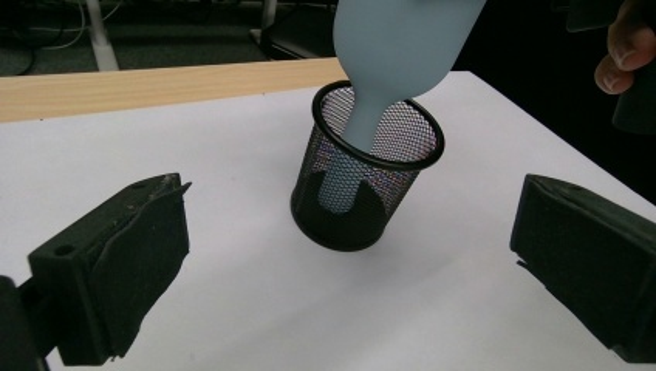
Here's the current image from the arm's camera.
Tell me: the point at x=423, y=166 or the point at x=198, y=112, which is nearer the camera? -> The point at x=423, y=166 is closer to the camera.
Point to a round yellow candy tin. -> This image doesn't seem to have a round yellow candy tin in it.
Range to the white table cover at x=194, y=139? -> Roughly 30 cm from the viewpoint.
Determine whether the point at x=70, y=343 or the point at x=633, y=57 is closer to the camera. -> Looks like the point at x=70, y=343.
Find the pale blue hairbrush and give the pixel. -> x=387, y=70
